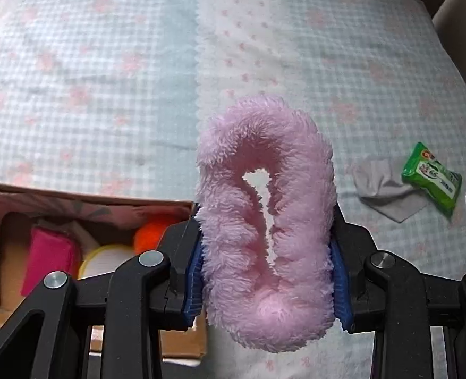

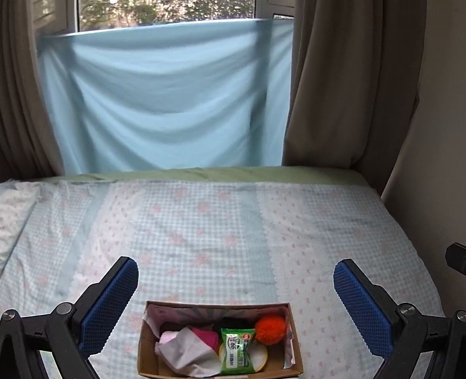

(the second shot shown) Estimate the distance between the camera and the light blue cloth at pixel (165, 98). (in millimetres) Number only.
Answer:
986
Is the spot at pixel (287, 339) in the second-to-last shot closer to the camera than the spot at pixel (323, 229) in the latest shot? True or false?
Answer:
true
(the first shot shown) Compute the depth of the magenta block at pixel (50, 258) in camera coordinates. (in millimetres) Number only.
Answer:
360
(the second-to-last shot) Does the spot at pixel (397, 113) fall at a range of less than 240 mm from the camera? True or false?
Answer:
false
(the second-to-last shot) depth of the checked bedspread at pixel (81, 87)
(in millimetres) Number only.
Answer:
479
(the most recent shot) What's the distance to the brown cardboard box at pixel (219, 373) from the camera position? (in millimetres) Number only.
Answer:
377
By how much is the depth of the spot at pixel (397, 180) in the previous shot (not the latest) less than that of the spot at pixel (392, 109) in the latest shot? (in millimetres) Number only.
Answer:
338
